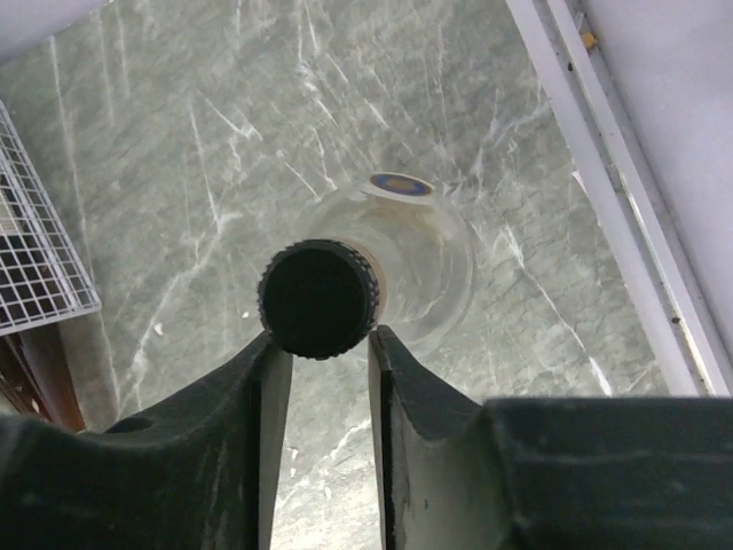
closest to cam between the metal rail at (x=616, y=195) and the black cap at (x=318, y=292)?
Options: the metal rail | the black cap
the black cap

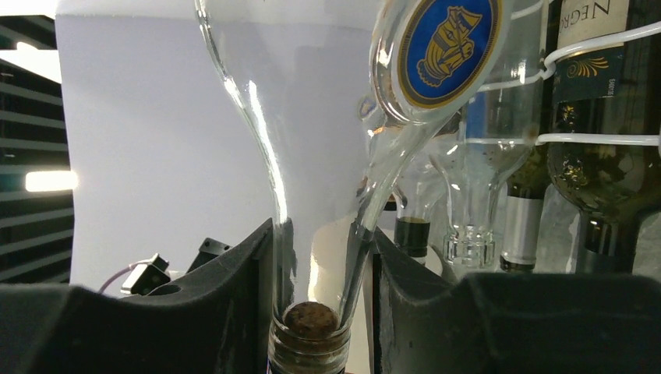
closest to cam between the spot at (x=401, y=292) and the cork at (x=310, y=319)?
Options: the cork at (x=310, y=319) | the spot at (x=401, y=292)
the spot at (x=401, y=292)

